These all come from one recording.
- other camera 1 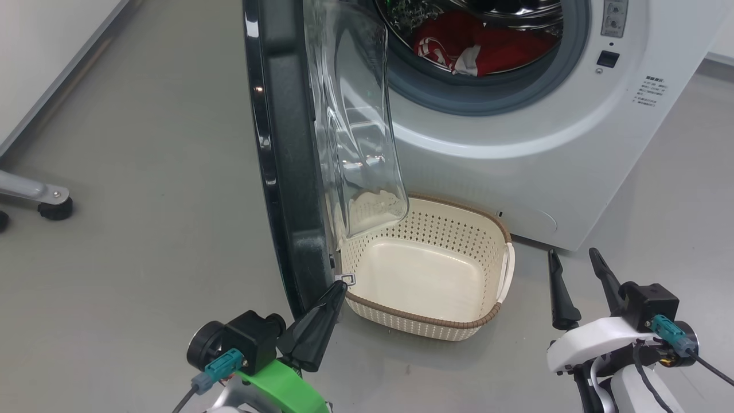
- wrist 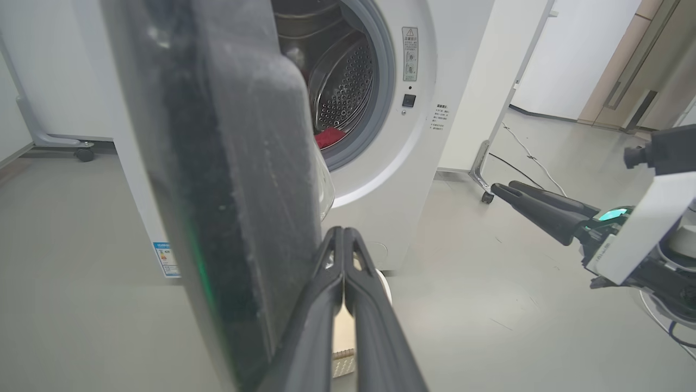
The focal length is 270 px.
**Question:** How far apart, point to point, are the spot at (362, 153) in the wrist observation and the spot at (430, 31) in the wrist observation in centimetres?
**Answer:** 22.3 centimetres

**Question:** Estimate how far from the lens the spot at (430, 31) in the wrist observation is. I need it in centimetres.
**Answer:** 38.9 centimetres

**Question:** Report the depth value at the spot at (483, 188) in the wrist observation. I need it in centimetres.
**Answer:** 113.3 centimetres

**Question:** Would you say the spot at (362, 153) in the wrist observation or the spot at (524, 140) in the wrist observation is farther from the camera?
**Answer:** the spot at (524, 140) in the wrist observation

